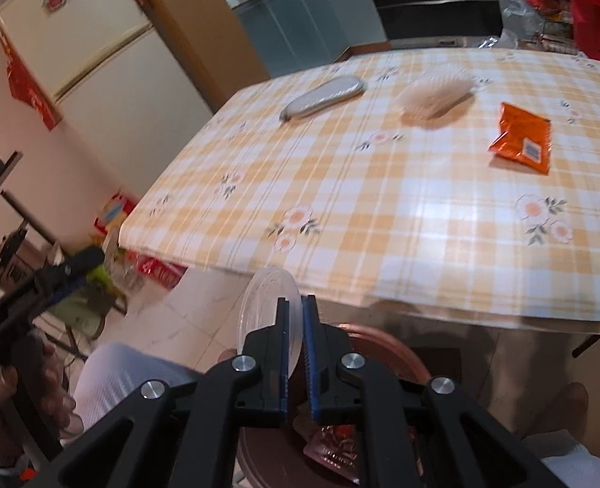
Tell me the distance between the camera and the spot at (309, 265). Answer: 29.6 centimetres
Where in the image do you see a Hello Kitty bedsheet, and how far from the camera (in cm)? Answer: Not found
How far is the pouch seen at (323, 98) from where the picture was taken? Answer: 47.9 centimetres
